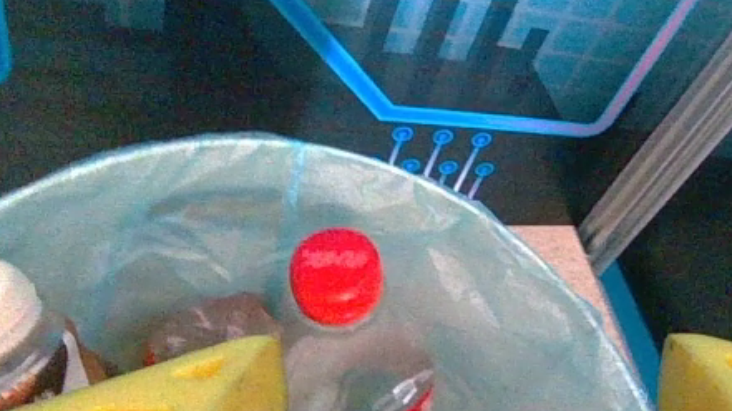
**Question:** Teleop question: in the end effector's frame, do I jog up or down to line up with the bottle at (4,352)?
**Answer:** down

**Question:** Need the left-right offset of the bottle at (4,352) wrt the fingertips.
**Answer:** 13.9 centimetres to the left

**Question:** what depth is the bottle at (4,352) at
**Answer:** 19.3 centimetres

